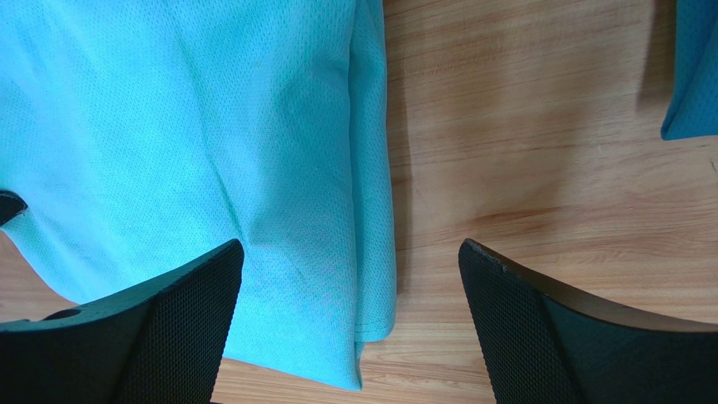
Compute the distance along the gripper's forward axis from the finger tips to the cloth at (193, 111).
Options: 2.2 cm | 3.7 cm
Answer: 3.7 cm
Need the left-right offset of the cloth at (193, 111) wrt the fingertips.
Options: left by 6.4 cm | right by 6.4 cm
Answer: left by 6.4 cm
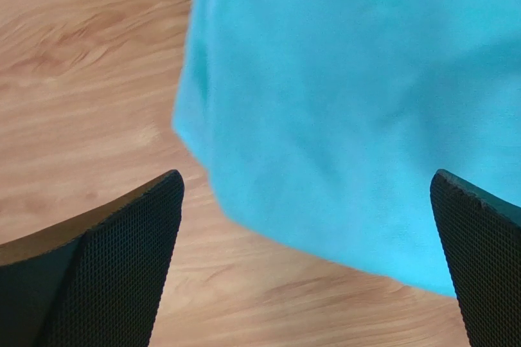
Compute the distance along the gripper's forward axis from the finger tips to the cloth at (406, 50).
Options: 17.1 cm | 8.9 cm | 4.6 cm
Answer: 8.9 cm
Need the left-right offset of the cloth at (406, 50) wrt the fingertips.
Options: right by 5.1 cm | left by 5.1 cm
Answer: right by 5.1 cm
